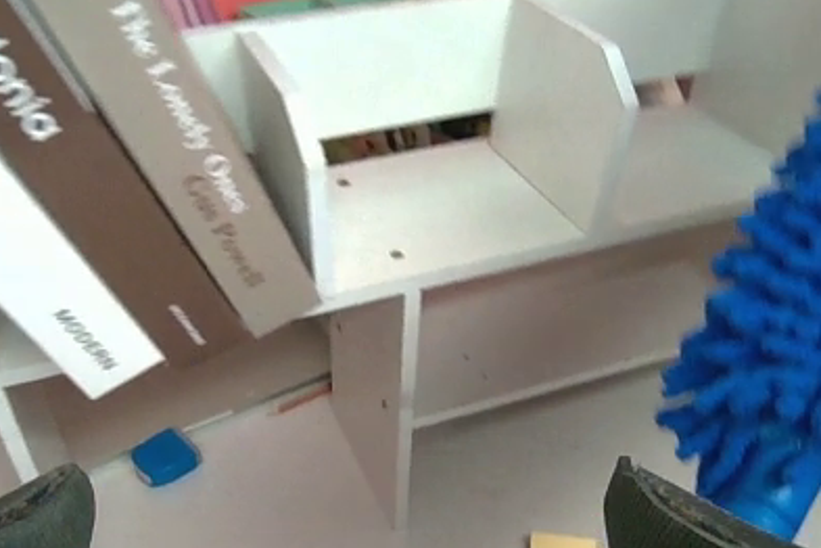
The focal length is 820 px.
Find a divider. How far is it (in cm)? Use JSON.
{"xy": [569, 105], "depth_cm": 51.9}
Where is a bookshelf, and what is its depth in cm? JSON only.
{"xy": [521, 262], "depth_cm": 52.3}
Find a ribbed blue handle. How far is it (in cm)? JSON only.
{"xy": [778, 509], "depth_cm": 23.5}
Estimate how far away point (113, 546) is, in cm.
65.5
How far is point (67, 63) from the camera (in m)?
0.33
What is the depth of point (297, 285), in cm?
44.5
